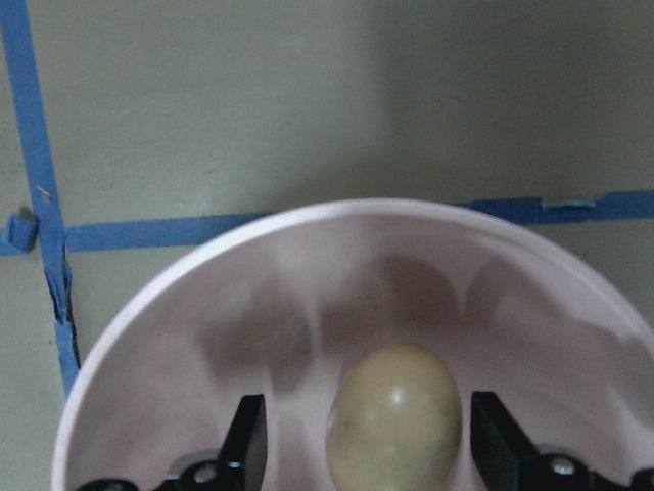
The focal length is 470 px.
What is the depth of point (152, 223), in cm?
16.8
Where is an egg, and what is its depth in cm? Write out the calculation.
Pixel: (393, 427)
Opposite edges: (329, 417), (460, 417)
Span in pixels = 460 - 329 = 131 px
Physical span ≈ 4.0 cm
Depth = focal length × physical span / span in pixels = 470 × 4.0 / 131 = 14.4 cm
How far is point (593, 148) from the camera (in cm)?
16.3
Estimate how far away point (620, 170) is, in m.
0.164
